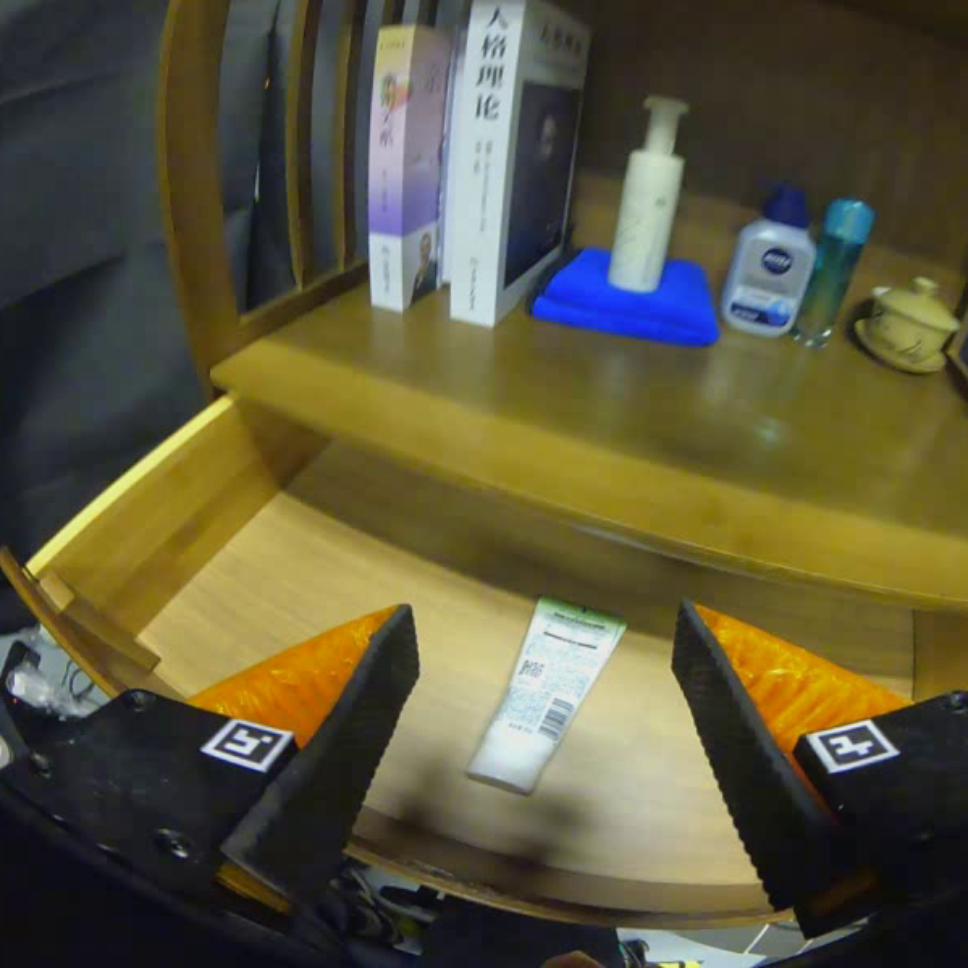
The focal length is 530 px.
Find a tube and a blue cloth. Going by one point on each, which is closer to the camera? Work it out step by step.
Tube: pixel (571, 639), depth ≈ 27.1 cm
Blue cloth: pixel (664, 315), depth ≈ 36.2 cm
Compare the depths: 27.1 < 36.2
Closer: tube
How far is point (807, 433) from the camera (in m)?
0.292
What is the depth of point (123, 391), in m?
0.620
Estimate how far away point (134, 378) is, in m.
0.633
